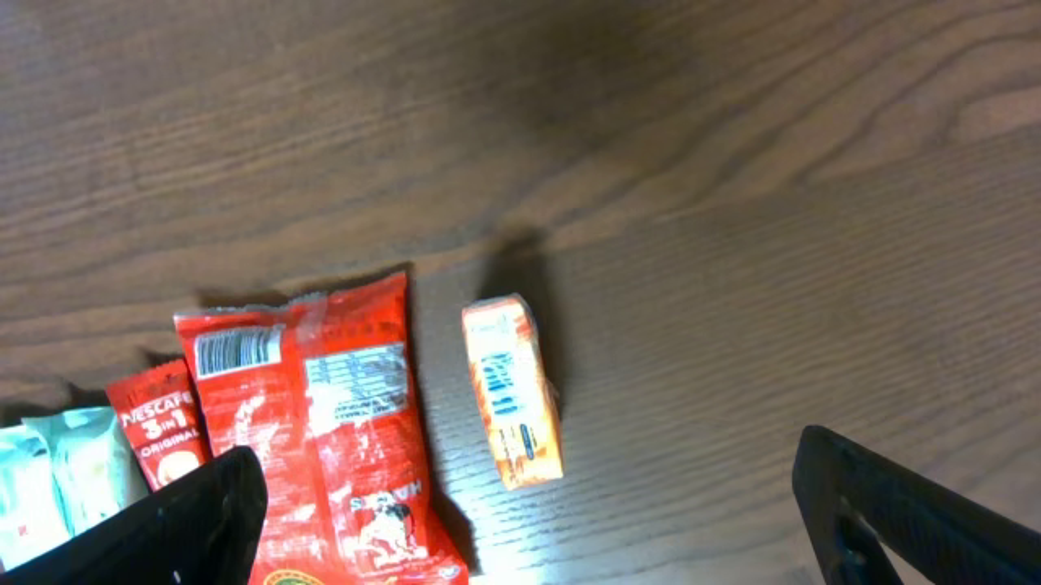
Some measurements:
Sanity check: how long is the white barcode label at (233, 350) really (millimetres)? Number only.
40

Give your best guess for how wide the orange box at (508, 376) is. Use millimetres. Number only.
28

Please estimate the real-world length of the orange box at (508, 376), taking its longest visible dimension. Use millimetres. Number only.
76

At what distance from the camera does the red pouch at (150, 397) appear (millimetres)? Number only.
241

